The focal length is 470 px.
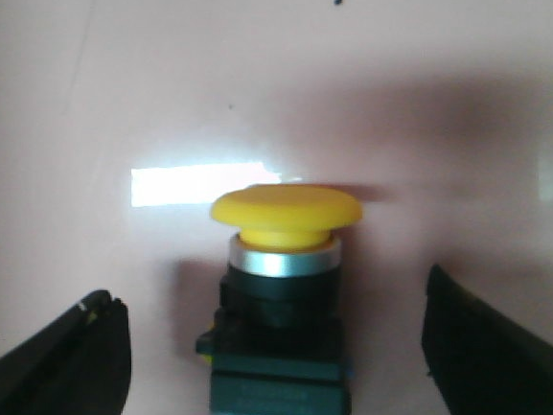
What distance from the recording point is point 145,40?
0.147 m

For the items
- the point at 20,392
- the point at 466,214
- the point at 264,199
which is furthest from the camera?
the point at 466,214

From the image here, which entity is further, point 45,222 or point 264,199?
point 45,222

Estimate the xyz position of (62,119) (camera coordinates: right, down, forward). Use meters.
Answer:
(-0.070, -0.029, 0.152)

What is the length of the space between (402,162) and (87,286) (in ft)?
0.354

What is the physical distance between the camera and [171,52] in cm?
14.6

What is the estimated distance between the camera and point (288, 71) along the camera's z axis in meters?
0.142

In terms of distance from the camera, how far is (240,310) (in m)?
0.120

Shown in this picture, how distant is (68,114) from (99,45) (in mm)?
24

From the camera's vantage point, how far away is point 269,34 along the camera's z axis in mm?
142

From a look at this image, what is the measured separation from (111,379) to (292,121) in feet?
0.280

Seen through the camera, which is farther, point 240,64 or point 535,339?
point 240,64

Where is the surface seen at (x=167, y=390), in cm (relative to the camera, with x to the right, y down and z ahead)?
(-3.5, 5.9, 15.5)

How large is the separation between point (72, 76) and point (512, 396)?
146mm

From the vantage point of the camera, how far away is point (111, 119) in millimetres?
150

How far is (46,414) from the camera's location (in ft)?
0.267

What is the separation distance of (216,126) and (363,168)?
47mm

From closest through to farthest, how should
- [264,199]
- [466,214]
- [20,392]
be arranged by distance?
[20,392] → [264,199] → [466,214]

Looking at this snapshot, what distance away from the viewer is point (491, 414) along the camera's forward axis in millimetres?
89

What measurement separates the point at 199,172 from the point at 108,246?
39 millimetres

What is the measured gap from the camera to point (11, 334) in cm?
16.0

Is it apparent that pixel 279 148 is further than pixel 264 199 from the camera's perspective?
Yes

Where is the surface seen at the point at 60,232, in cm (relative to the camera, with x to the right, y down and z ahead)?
(-7.1, 0.8, 15.5)
